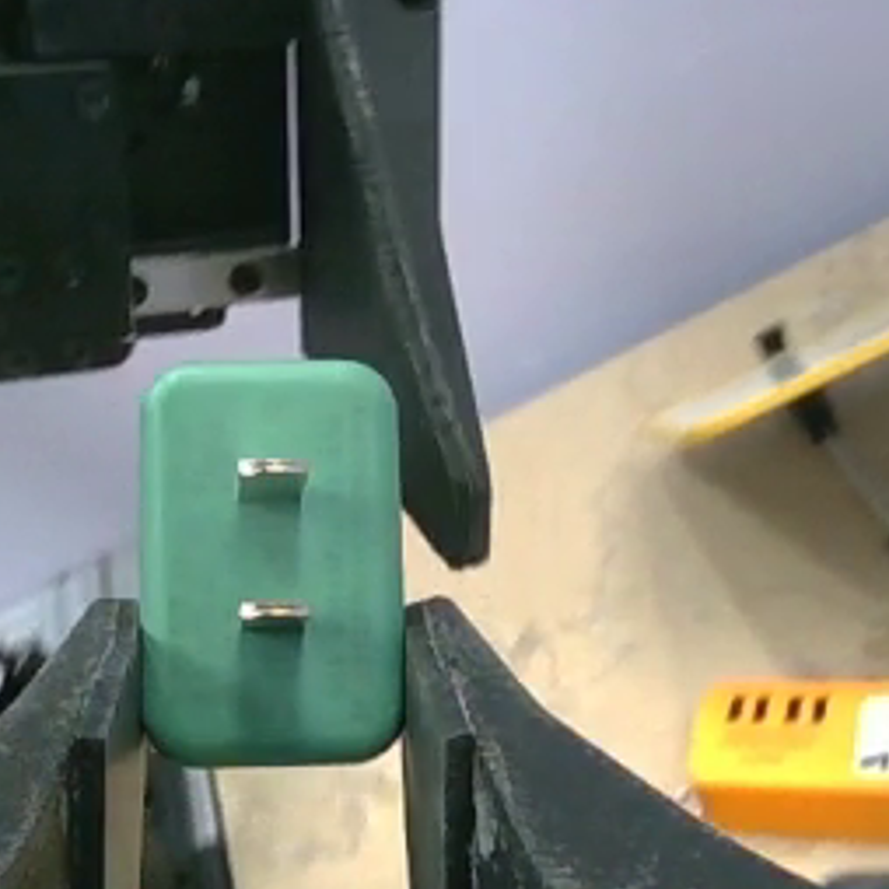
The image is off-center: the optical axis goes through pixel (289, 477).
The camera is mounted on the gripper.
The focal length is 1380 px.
Q: Can you work out the 3D position of the seated green adapter relative to the camera? Please use x right, y down, z forward and give the numbers in meters.
A: -0.002, -0.002, 0.136
